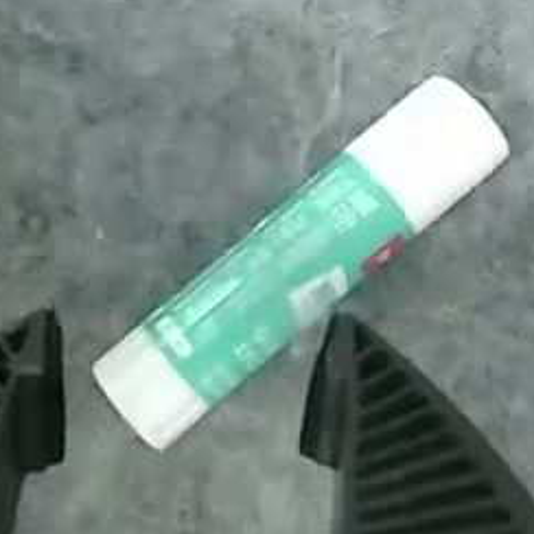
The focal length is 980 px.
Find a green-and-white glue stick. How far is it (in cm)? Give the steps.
Position in the image: (434, 147)
Endpoints: (121, 414), (480, 107)
Size in the image = sqrt((480 - 121)^2 + (414 - 107)^2) = 472 px
Physical size ≈ 8.1 cm
Depth = focal length * physical size / size in the image = 980 * 8.1 / 472 = 16.8 cm
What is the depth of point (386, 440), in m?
0.106
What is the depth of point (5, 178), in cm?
20.1
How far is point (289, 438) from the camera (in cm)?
17.9
